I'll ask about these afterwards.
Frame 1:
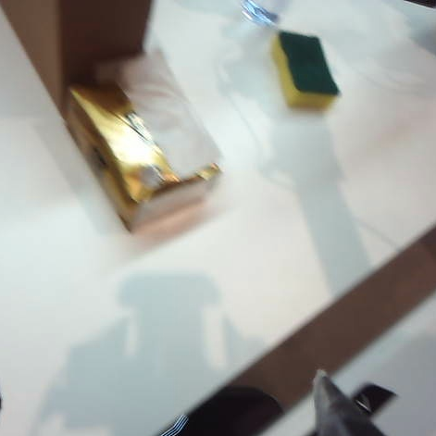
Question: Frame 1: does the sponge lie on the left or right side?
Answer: Right

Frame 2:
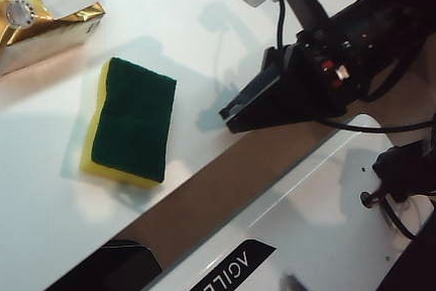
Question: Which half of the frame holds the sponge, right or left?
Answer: Left

